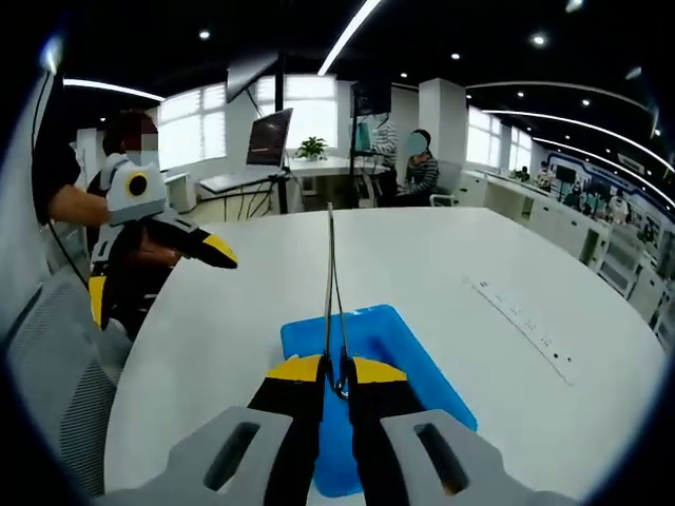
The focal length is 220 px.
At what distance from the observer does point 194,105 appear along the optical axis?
2.951 meters

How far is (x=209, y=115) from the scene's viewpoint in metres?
3.148

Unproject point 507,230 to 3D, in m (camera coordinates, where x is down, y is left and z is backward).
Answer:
(-0.098, -0.617, -0.639)

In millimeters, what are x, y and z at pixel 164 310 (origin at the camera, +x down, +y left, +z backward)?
(87, 287, -275)

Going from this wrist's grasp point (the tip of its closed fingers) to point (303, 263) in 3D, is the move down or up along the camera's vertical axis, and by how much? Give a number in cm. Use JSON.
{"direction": "up", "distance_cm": 5.1}

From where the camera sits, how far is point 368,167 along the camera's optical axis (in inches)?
84.04

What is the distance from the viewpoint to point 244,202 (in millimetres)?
3644

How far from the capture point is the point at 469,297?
32.3cm

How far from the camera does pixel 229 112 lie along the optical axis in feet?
10.609

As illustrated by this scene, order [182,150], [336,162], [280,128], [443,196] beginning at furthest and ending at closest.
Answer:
[182,150] > [336,162] > [443,196] > [280,128]

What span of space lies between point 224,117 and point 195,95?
931 mm

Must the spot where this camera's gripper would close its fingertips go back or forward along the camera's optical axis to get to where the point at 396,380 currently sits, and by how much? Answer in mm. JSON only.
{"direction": "back", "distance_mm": 43}

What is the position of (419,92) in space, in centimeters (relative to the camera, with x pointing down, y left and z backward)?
(-330.3, -160.9, -334.0)

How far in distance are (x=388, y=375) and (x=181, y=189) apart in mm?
4343

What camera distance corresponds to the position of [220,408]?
162 mm

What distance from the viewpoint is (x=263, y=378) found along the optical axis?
0.665ft

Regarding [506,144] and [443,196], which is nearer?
[443,196]

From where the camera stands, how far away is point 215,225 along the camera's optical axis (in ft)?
2.028

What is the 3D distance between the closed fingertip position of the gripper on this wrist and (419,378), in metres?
0.103

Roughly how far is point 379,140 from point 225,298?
1.882 metres

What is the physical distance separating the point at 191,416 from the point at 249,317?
0.164 meters

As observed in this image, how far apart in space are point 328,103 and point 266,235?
13.581 feet

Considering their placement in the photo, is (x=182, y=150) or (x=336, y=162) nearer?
(x=336, y=162)

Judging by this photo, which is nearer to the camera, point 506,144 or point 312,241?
point 312,241

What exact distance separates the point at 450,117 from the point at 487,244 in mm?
4003

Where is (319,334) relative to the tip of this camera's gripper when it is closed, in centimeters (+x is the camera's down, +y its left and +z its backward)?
(1.9, 2.5, -9.7)

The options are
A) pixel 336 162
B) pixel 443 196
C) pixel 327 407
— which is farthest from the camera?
pixel 336 162
